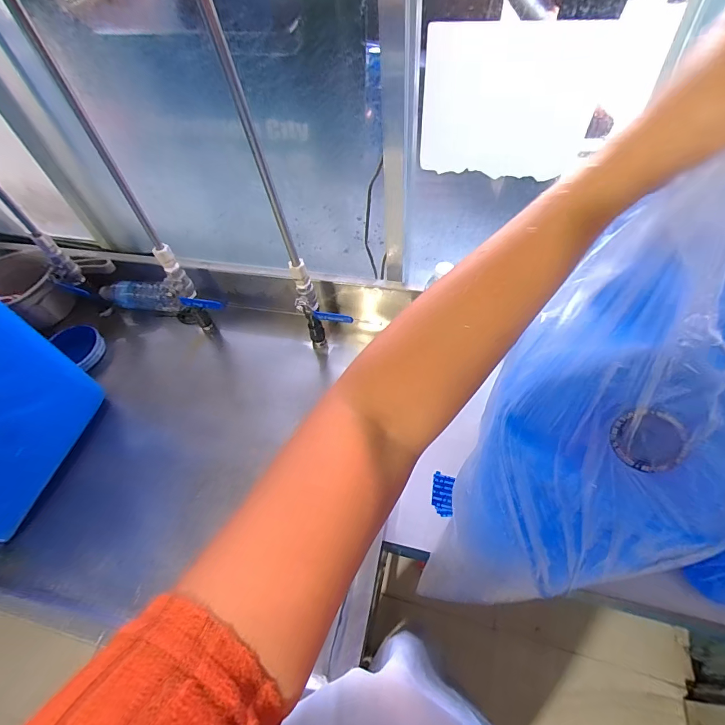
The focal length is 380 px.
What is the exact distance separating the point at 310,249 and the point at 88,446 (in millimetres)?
551

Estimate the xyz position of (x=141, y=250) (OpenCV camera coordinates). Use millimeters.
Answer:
(-576, -293, 1003)

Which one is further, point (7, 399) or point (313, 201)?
point (313, 201)

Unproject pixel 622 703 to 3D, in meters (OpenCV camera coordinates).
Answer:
(0.741, 0.974, 1.097)

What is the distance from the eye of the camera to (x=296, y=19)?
0.508 m

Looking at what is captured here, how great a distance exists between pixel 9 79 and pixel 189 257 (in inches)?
17.57

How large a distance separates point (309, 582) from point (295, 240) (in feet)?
2.287

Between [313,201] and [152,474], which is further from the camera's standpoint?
[152,474]

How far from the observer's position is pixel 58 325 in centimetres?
89.1

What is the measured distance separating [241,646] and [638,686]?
4.976 feet

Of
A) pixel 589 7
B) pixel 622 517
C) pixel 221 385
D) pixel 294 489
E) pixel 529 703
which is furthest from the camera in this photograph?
pixel 529 703

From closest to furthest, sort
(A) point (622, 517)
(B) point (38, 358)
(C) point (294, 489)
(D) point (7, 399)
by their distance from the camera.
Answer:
(C) point (294, 489) → (A) point (622, 517) → (D) point (7, 399) → (B) point (38, 358)

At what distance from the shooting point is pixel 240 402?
0.935m

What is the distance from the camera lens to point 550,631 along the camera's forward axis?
120.8cm

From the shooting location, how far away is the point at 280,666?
16.2 centimetres

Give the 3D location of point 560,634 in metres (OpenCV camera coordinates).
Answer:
(0.624, 0.856, 1.210)

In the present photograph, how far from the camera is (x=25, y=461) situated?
67.0 centimetres

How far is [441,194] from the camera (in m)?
0.597

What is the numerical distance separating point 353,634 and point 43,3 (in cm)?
102.4

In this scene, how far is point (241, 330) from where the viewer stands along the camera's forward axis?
0.891 meters

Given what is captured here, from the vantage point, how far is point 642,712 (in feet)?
3.555

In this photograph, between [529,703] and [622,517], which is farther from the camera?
[529,703]

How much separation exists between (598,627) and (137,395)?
1.457 meters
